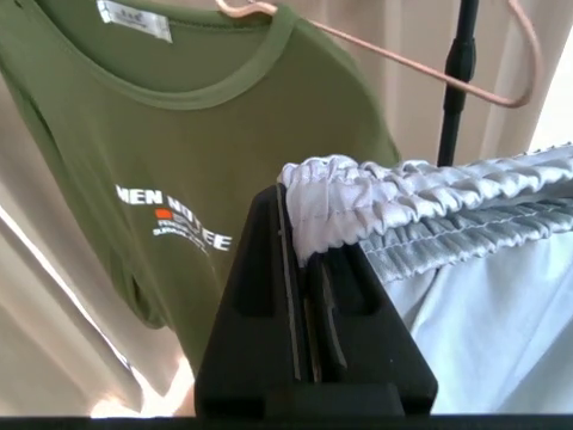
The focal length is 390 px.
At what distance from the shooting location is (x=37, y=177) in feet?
1.727

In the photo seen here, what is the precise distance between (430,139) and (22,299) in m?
0.859

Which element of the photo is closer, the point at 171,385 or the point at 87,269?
the point at 87,269

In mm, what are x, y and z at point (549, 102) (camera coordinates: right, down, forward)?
(662, -285, 1011)

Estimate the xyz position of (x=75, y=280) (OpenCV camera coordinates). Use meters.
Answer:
(-0.366, 0.113, 0.644)

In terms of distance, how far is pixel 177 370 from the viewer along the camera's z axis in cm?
93.6

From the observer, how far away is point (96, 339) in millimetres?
743

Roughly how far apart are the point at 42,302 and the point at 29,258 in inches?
4.01

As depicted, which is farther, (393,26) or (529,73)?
(529,73)

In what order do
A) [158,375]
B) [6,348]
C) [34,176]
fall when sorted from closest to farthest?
[34,176] → [6,348] → [158,375]

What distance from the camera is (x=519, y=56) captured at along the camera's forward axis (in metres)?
0.863

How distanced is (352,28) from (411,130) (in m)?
0.276

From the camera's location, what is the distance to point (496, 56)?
0.834 metres

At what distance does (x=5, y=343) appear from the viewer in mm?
671

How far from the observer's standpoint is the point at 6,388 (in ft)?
2.349

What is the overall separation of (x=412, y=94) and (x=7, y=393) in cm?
99.6

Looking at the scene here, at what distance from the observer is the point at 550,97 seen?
99.9 cm

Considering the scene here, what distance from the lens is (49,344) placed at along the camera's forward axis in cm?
70.3

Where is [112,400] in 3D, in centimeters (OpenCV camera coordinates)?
(-40.4, 43.2, 86.6)

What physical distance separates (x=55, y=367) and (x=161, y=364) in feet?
0.752

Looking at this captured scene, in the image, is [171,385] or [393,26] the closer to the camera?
[393,26]

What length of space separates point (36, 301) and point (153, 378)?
0.372 metres

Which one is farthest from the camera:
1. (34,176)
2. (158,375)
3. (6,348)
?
(158,375)
